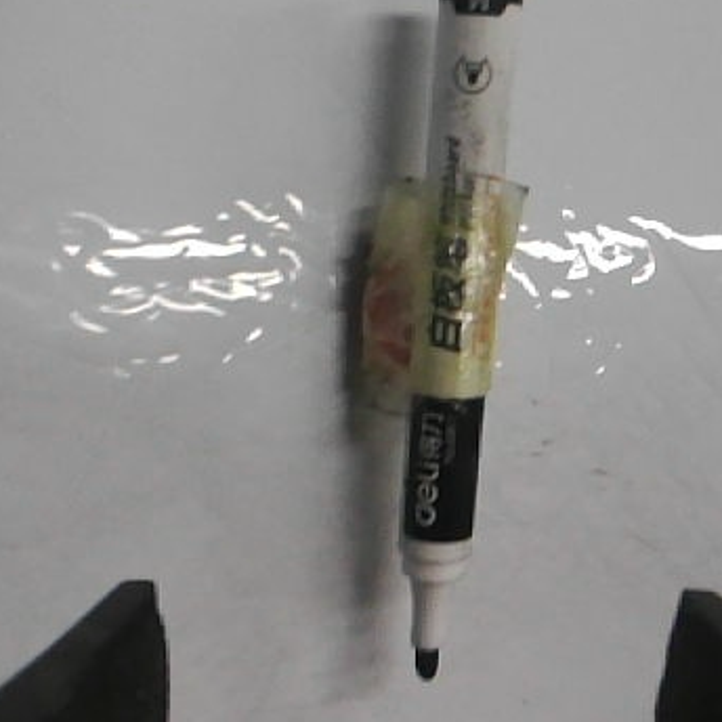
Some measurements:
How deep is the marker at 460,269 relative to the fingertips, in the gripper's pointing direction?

6.8 cm forward.

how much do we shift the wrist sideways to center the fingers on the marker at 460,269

Roughly 0.8 cm right for the marker at 460,269.

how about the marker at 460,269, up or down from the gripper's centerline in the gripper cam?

Move the hand up.

